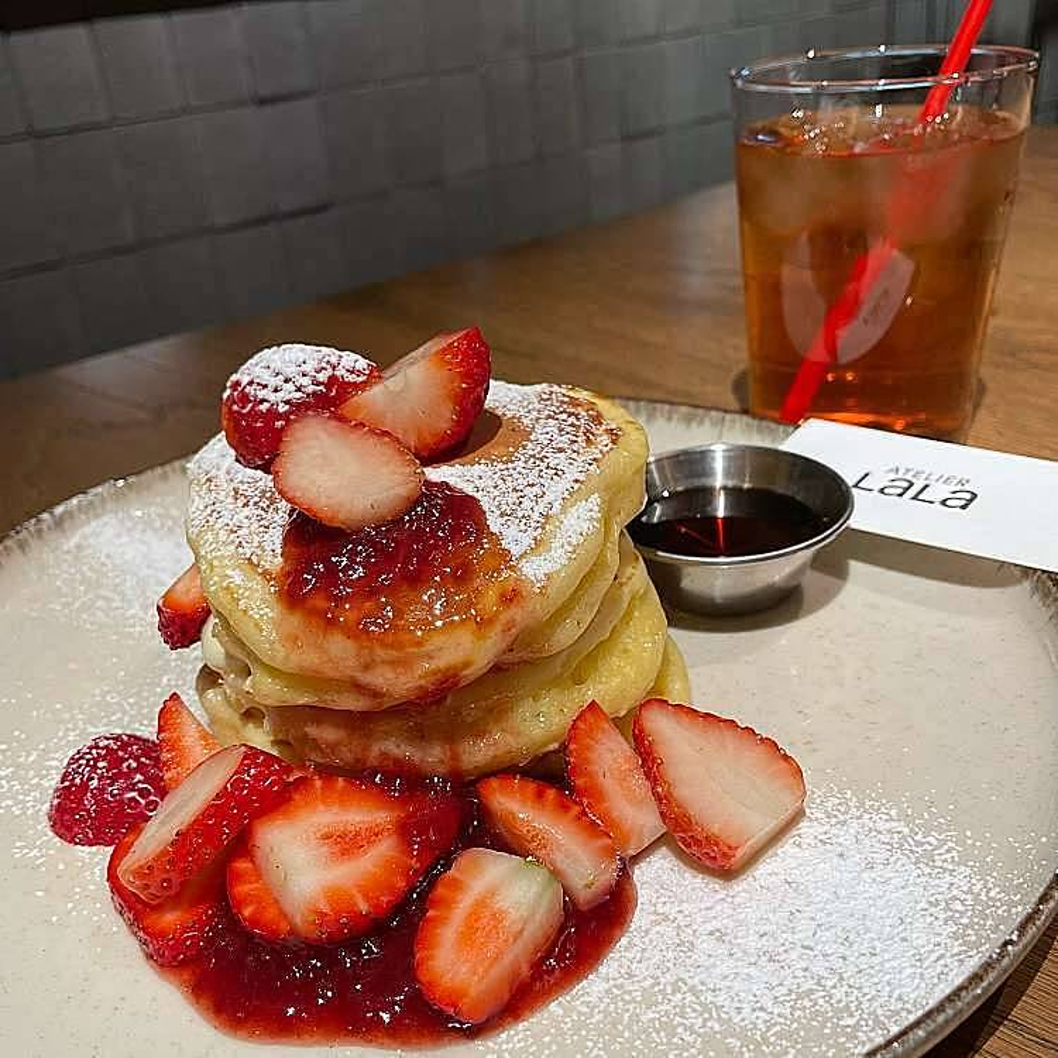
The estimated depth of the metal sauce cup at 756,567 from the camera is 0.452 m.
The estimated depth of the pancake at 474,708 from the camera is 0.407 m.
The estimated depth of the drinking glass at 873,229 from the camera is 0.514 m.
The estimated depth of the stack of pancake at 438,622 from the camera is 0.381 m.
